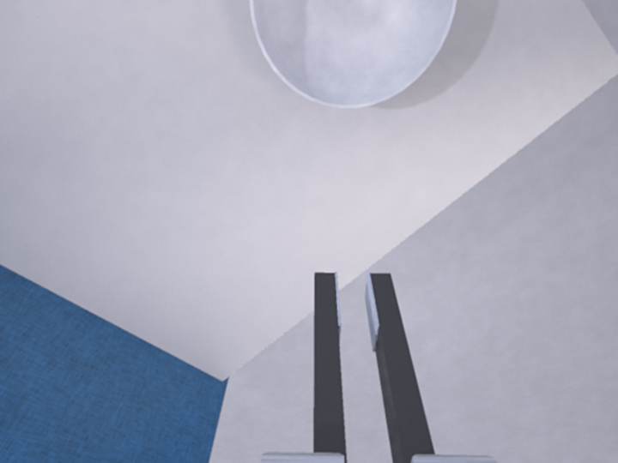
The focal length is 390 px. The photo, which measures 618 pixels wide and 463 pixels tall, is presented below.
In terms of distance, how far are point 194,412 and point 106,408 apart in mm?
144

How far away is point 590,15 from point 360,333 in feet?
5.103

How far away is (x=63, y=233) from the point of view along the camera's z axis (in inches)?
21.94

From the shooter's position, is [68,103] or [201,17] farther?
[68,103]

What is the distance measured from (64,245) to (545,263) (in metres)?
1.617

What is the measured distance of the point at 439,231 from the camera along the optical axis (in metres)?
1.464

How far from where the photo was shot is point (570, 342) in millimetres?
1776

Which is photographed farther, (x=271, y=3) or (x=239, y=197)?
(x=239, y=197)

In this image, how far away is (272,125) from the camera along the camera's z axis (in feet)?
1.511

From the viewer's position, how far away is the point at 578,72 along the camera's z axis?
41.8 cm

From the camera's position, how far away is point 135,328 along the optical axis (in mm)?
664

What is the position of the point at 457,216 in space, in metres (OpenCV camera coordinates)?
(0.548, -0.055, 1.426)

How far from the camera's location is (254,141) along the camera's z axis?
472mm

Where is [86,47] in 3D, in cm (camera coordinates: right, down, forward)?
(-24.1, -19.9, 41.9)

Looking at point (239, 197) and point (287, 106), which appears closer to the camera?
point (287, 106)

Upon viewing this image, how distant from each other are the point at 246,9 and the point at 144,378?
1.855 ft

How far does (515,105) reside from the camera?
1.440 ft
